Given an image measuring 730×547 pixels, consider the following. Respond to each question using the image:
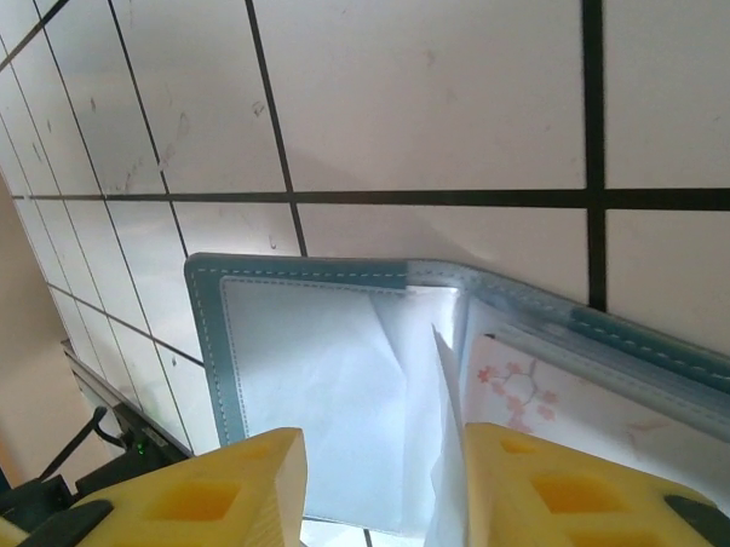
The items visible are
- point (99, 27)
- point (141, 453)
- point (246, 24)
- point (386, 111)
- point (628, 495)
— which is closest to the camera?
point (628, 495)

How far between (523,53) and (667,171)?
0.04m

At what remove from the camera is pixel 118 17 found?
205 mm

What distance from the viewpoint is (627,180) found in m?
0.09

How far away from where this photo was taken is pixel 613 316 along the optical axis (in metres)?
0.10

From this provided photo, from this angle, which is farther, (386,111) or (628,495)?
(386,111)

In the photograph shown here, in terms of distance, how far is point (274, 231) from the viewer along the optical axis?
178 millimetres

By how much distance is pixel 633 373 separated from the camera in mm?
95

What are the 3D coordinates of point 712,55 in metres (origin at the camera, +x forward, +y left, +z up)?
(0.073, -0.054, 0.034)

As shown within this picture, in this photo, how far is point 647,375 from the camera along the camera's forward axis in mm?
94

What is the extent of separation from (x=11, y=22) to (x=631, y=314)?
0.39 meters

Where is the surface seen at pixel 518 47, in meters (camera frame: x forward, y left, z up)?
(0.093, -0.030, 0.044)

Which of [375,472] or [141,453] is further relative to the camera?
[141,453]

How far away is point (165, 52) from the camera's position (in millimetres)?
188

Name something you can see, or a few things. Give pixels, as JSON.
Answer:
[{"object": "holder", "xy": [300, 378]}]

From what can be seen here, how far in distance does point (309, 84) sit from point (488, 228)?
2.67 inches

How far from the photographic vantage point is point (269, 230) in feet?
0.59

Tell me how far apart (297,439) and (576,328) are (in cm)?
6.3
